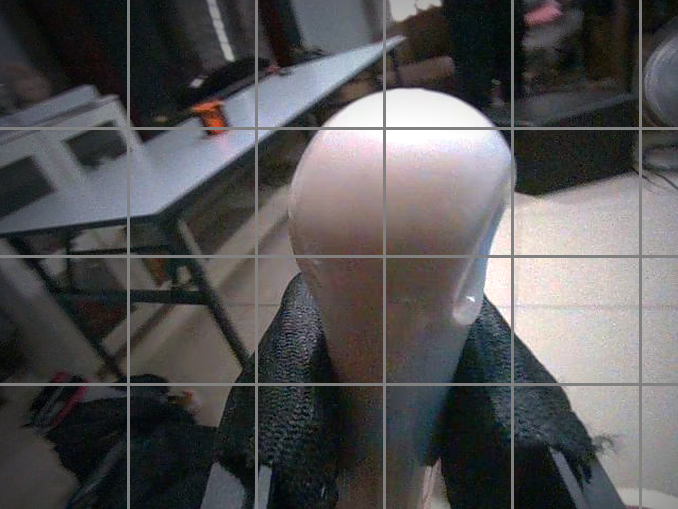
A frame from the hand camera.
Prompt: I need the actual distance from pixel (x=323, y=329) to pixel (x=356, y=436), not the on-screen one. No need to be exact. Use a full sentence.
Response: Measured point to point, pixel (x=323, y=329) and pixel (x=356, y=436) are 20 mm apart.

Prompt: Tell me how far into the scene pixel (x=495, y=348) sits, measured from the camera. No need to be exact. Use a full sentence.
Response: The camera sees pixel (x=495, y=348) at a depth of 66 mm.

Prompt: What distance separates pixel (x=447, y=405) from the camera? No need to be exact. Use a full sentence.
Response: From where the picture was taken, pixel (x=447, y=405) is about 71 mm away.

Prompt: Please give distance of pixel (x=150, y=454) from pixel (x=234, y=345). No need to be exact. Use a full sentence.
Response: The estimated distance from pixel (x=234, y=345) to pixel (x=150, y=454) is 257 mm.

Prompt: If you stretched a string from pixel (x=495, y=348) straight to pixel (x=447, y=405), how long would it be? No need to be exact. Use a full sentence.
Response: The distance from pixel (x=495, y=348) to pixel (x=447, y=405) is 13 mm.

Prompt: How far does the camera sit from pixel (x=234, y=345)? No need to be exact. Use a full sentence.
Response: By my estimate, pixel (x=234, y=345) is 882 mm from the camera.

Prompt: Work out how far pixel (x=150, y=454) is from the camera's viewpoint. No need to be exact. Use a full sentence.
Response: By my estimate, pixel (x=150, y=454) is 839 mm from the camera.

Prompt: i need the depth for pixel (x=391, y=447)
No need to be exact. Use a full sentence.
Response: The picture puts pixel (x=391, y=447) at a depth of 68 mm.

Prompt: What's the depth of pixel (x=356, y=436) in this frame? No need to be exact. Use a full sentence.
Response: The distance between the lens and pixel (x=356, y=436) is 69 mm.

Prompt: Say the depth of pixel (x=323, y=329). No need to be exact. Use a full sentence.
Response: Pixel (x=323, y=329) has a depth from the camera of 63 mm.

